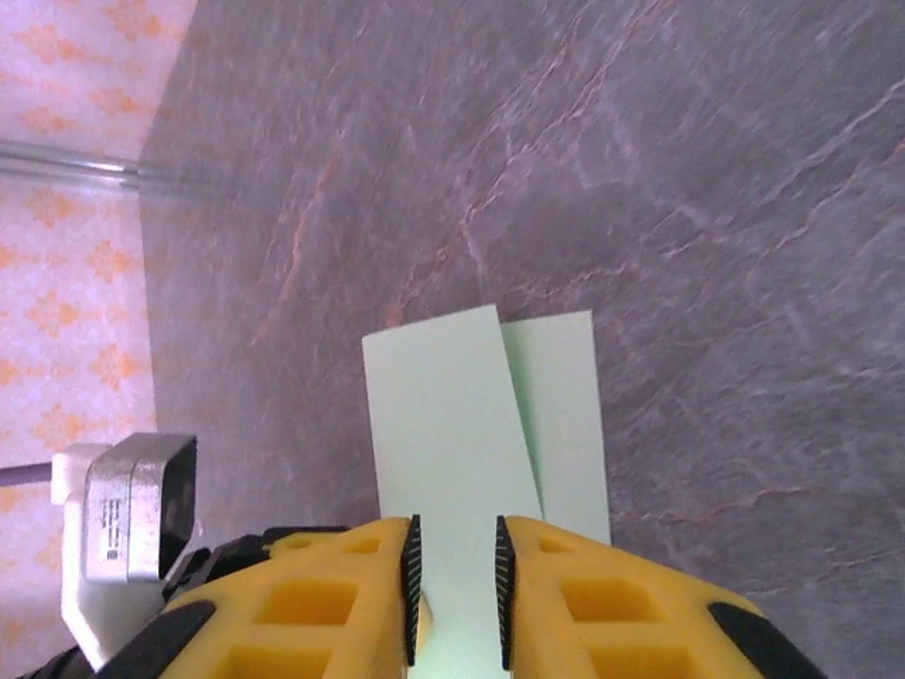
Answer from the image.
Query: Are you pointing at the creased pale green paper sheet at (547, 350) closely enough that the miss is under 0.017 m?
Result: no
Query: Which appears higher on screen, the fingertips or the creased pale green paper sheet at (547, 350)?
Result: the creased pale green paper sheet at (547, 350)
